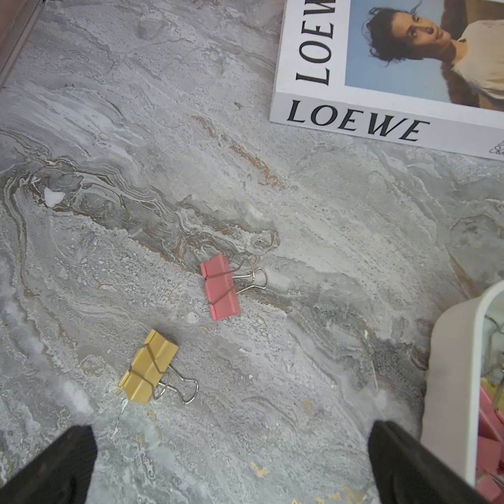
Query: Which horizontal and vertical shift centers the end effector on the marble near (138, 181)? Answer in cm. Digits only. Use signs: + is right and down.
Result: (-9.4, -2.7)
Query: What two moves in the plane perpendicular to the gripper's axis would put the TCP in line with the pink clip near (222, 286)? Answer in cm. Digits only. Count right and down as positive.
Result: (-0.8, 4.1)
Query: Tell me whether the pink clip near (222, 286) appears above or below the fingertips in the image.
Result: above
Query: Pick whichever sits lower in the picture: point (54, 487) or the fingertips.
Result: point (54, 487)
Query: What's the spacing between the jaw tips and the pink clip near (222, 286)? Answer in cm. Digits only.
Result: 16.4
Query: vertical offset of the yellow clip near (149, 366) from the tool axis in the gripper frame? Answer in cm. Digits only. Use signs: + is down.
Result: 8.3
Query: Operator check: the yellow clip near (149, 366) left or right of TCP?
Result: left
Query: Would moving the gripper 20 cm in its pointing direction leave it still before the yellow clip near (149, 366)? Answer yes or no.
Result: no
